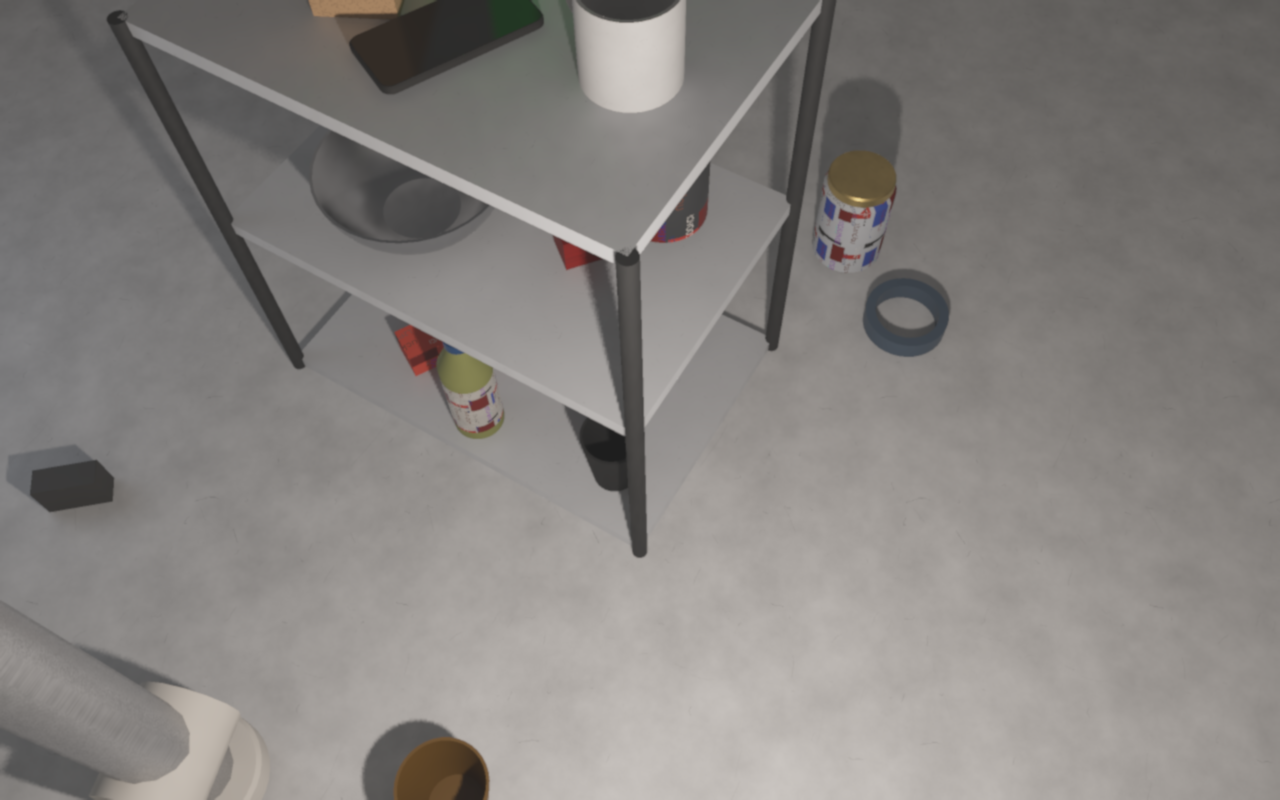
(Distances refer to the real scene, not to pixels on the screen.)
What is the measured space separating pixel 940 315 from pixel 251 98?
0.995 m

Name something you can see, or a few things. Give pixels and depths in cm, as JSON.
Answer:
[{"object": "jar", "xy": [854, 211], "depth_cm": 127.7}, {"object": "bottle", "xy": [470, 393], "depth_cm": 116.5}]

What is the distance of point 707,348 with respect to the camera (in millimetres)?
1309

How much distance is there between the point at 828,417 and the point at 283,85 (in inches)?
27.87

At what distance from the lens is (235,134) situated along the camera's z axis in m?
1.518

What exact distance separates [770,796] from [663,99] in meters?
0.665

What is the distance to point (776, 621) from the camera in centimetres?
115.3

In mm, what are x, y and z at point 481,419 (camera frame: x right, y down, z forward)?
(-175, 22, 1215)

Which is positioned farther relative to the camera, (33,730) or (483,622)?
(483,622)

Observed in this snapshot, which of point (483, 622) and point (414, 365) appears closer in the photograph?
point (483, 622)

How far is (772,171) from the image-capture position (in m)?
1.468

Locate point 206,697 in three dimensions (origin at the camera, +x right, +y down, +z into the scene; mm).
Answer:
(-387, 266, 980)

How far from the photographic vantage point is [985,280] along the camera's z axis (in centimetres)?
137.2

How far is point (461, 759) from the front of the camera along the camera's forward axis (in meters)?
1.043

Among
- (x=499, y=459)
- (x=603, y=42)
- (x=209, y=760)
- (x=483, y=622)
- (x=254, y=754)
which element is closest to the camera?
(x=603, y=42)

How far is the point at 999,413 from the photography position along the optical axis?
127.5cm

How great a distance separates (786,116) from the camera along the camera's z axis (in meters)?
1.518

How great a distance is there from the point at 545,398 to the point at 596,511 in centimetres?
15.7
